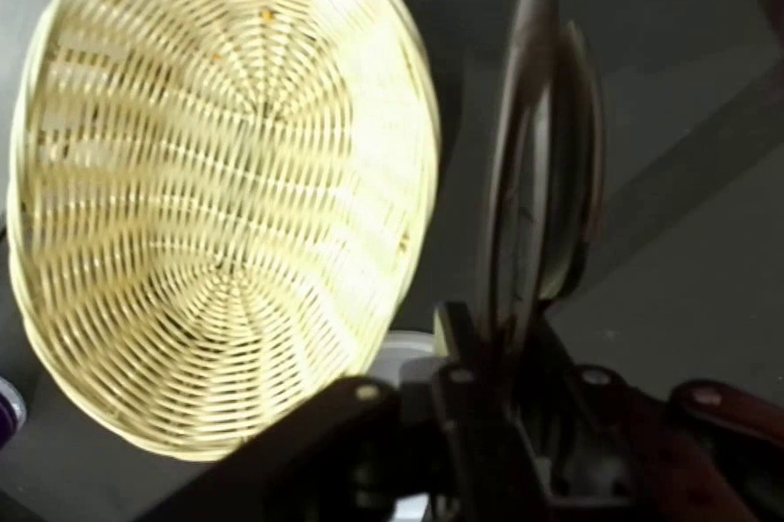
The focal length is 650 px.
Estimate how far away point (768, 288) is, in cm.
30.8
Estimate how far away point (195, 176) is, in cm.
29.7
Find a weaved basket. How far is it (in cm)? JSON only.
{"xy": [225, 180], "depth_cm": 29.9}
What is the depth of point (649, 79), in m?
0.272
